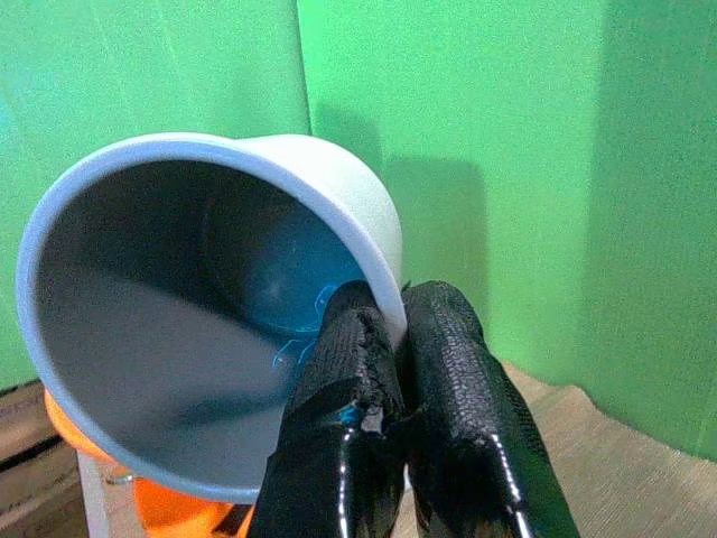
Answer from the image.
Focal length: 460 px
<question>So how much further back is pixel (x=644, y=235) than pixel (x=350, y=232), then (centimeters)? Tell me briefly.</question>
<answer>Measured from the camera, pixel (x=644, y=235) sits behind pixel (x=350, y=232) by 17.7 cm.</answer>
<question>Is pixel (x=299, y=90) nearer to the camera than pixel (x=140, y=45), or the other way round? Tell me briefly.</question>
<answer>Comparing pixel (x=140, y=45) and pixel (x=299, y=90), the smaller distance from the camera belongs to pixel (x=140, y=45).</answer>
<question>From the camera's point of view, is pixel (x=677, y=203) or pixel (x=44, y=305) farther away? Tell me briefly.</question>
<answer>Depth comparison of pixel (x=44, y=305) and pixel (x=677, y=203): the farther is pixel (x=677, y=203).</answer>
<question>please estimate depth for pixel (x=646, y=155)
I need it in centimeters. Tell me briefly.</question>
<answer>The depth of pixel (x=646, y=155) is 24.1 cm.</answer>
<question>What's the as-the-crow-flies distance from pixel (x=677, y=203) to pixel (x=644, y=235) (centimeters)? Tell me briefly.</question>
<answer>Measured in 3D, the distance from pixel (x=677, y=203) to pixel (x=644, y=235) is 2.5 cm.</answer>
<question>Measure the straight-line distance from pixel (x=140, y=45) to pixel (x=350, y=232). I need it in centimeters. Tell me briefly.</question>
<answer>The direct distance between pixel (x=140, y=45) and pixel (x=350, y=232) works out to 48.4 cm.</answer>
